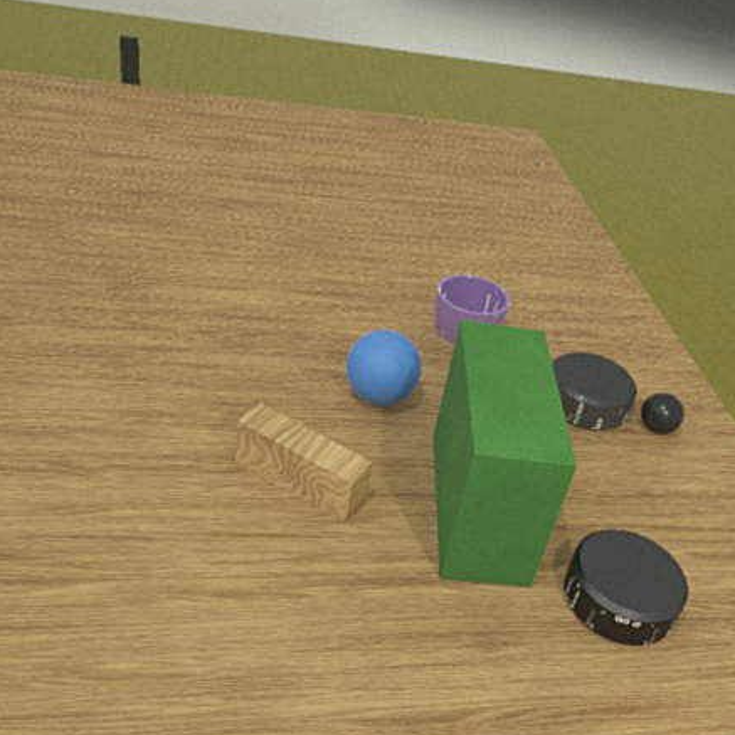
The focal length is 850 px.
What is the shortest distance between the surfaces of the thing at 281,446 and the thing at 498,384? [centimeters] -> 5.6 centimeters.
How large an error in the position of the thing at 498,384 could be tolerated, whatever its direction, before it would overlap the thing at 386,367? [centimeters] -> 3.5 centimeters.
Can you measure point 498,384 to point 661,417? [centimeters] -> 23.9 centimeters.
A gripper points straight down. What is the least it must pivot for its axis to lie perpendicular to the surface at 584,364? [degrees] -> 0 deg.
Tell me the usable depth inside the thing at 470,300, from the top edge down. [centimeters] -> 4.0 centimeters.
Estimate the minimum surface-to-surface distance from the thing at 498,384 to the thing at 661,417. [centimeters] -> 13.7 centimeters.
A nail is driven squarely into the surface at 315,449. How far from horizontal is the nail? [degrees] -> 89 deg.
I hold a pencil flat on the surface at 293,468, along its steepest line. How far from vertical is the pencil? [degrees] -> 0 deg.
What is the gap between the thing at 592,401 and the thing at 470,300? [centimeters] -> 7.3 centimeters.
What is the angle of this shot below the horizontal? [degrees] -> 36 deg.
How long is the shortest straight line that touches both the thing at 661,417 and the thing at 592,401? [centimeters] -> 0.8 centimeters.
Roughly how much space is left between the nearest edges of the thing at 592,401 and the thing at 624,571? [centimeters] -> 15.2 centimeters.
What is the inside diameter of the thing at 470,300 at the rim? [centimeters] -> 6.9 centimeters.
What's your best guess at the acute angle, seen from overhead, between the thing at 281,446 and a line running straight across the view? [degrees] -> 33 deg.
